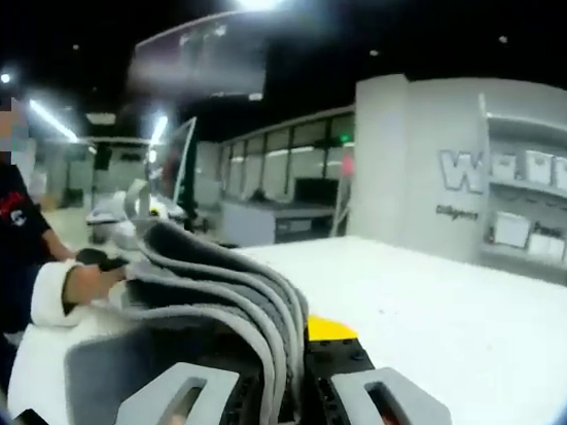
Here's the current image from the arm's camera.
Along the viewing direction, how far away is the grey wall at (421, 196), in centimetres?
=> Its depth is about 216.6 cm.
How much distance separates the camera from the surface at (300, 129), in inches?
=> 166.6 in.
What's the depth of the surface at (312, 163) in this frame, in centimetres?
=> Looks like 404.5 cm.
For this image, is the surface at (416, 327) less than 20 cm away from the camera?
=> no
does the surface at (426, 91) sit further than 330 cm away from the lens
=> no
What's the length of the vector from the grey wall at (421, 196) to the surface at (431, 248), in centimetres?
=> That's roughly 61.8 cm.
